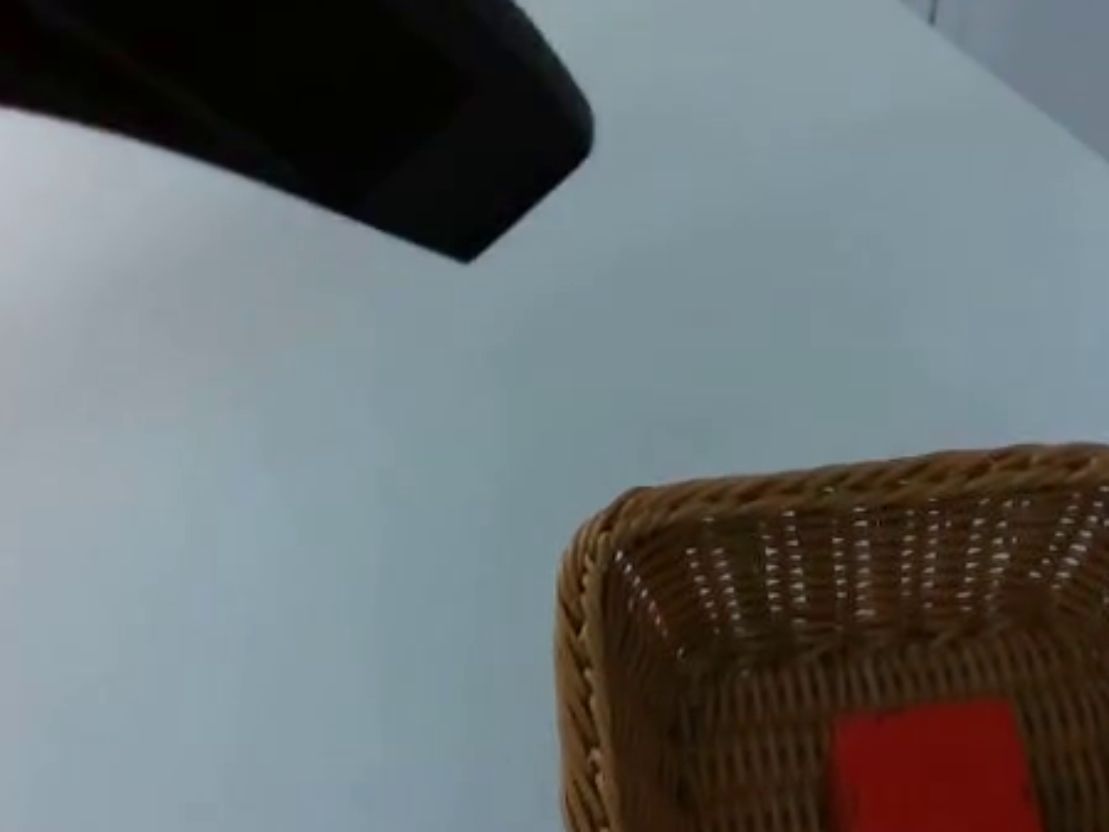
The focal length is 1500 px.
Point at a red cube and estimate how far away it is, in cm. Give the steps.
Position in the image: (932, 813)
Endpoints: (833, 830), (1037, 806)
Apparent span = √((1037 − 833)² + (830 − 806)²) = 205 px
True span ≈ 5.4 cm
Distance from the camera = focal length × true span ÷ apparent span = 1500 × 5.4 ÷ 205 = 39.5 cm
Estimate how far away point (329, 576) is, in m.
0.52
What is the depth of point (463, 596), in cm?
51.3
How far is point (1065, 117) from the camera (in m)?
0.62
